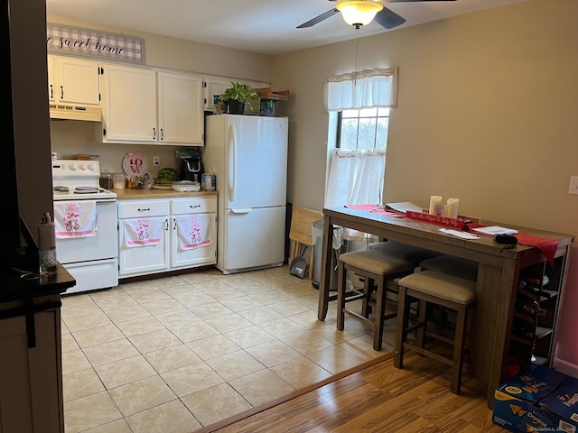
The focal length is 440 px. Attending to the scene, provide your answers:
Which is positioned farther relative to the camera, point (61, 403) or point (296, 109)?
point (296, 109)

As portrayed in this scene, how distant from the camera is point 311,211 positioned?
4.66m

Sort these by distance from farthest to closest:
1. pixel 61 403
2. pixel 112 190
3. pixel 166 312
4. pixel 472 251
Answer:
pixel 112 190
pixel 166 312
pixel 472 251
pixel 61 403

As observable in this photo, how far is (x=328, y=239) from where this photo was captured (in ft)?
11.4

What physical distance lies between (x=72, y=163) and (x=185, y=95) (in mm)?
1306

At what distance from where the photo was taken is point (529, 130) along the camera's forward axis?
2.92 meters

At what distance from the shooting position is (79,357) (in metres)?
2.83

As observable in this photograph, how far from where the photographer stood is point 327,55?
4.41 m

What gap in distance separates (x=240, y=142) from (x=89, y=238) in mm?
1675

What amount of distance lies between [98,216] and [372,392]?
2.75 meters

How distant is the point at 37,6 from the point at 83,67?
7.78ft

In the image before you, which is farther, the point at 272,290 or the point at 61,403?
the point at 272,290

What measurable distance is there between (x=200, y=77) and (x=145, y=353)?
293cm

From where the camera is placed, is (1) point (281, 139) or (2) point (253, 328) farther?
(1) point (281, 139)

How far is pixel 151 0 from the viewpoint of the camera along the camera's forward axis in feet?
10.9

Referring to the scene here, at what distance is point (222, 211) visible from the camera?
180 inches

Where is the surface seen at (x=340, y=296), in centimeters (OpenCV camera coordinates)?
(39, 61, 334)

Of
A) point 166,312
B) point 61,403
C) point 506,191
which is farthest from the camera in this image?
point 166,312

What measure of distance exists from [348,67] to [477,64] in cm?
132

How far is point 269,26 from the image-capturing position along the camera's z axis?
12.7 feet

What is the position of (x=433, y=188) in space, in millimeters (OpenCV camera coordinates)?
(1163, -221, 3537)

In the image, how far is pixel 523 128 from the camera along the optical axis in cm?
296

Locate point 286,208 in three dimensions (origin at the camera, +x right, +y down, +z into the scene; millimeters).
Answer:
(-26, -88, 5035)
